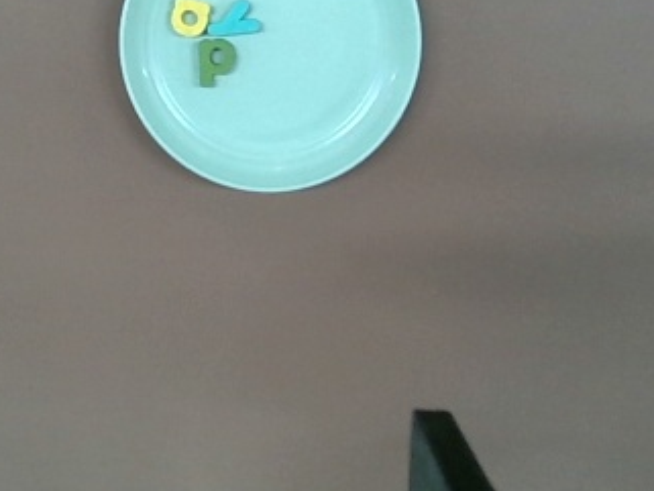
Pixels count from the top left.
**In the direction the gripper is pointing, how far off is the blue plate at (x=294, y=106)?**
39.3 cm

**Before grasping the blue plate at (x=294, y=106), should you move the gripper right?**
Yep

